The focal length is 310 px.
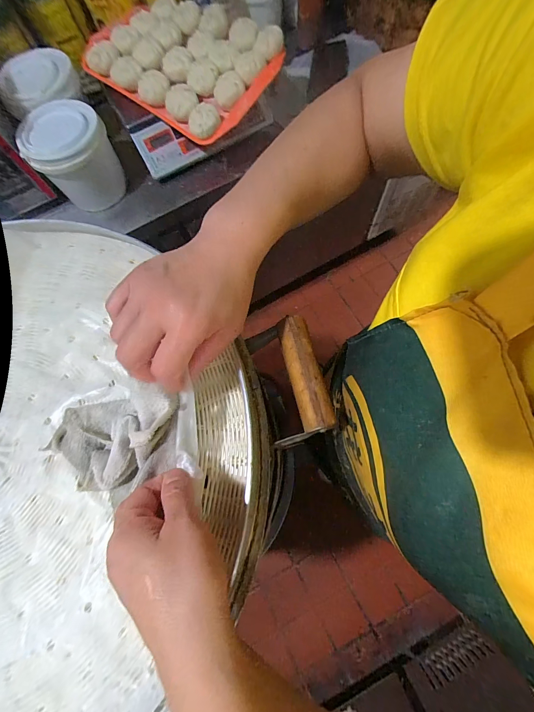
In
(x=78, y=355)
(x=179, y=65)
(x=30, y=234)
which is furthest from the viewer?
(x=179, y=65)

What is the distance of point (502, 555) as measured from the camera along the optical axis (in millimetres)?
166

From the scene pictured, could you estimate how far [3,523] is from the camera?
278 millimetres

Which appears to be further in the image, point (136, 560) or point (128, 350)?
point (128, 350)

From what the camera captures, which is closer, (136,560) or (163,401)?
(136,560)

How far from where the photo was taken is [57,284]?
0.36 metres

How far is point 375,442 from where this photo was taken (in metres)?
0.25

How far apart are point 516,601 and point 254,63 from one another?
2.971 ft

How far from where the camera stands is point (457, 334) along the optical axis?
0.18 metres

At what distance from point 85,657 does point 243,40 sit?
1.00 metres

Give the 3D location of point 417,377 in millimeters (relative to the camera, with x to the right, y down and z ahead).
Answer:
(103, 15, 215)

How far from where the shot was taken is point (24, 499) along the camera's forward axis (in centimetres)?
28.2

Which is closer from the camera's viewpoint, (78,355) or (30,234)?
(78,355)

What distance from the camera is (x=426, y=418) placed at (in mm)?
212

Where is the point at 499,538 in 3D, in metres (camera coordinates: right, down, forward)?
(0.125, 0.098, 0.168)

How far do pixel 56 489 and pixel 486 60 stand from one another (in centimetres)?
43.2

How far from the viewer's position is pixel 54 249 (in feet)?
1.21

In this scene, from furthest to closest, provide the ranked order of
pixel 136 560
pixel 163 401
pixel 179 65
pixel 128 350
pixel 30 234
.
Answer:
pixel 179 65 > pixel 30 234 > pixel 163 401 > pixel 128 350 > pixel 136 560

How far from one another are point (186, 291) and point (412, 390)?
0.17 metres

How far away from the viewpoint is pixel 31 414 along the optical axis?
306 mm

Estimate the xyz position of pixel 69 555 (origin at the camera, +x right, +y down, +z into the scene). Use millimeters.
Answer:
(-167, 169, 265)

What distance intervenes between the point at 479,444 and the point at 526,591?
0.07 m

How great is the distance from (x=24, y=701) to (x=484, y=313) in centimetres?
41.1
